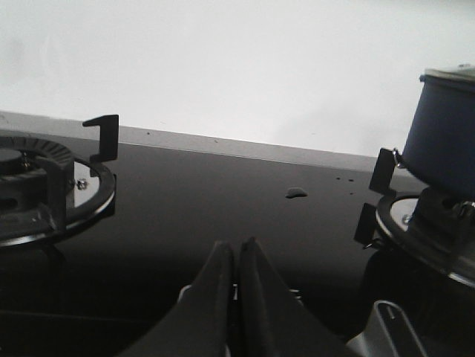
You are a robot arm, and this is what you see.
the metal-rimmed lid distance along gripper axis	20.1 centimeters.
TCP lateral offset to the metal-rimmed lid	16.7 centimeters to the right.
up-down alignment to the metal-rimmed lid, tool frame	3.5 centimeters up.
